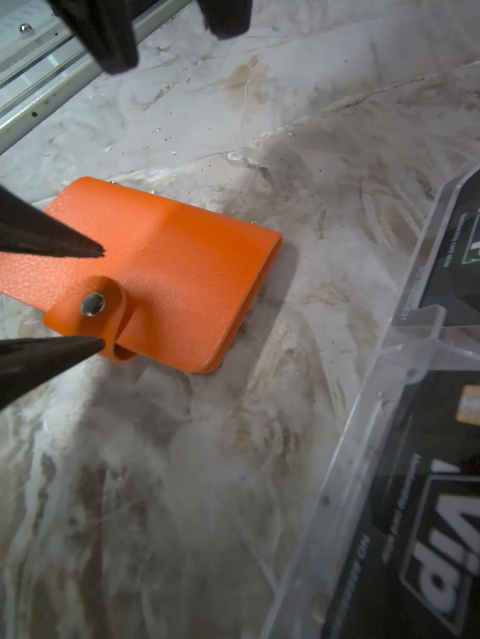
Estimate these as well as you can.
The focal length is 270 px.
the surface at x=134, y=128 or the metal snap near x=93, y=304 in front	The metal snap near x=93, y=304
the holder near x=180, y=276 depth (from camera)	0.113 metres
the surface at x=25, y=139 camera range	0.174 metres
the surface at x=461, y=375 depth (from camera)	0.083 metres
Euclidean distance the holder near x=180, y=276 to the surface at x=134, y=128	0.129 metres
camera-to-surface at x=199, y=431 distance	0.107 metres
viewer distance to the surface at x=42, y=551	0.099 metres
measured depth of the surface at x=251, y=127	0.160 metres
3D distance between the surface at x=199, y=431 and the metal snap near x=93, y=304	0.063 metres
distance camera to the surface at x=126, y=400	0.113 metres
